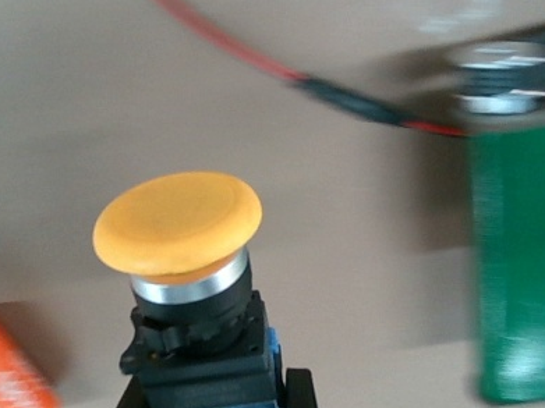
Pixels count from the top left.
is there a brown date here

No.

Do you have the yellow button in sight?

Yes.

